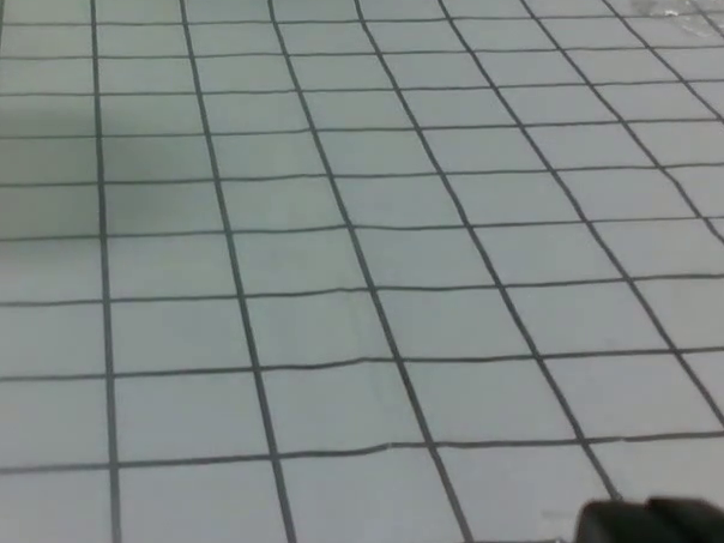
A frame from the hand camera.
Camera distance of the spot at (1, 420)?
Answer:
about 32.3 cm
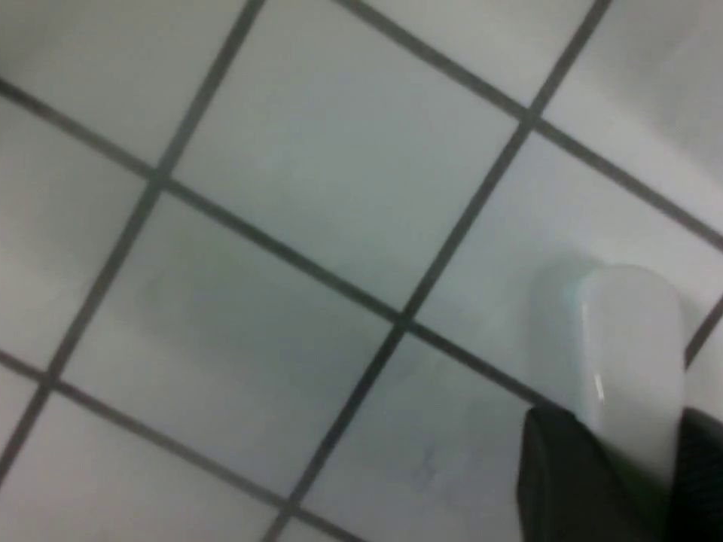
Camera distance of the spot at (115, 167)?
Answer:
about 11.9 cm
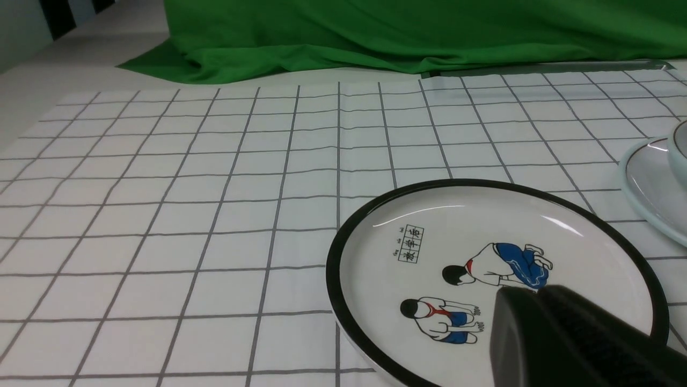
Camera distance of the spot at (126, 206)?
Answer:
about 38.2 cm
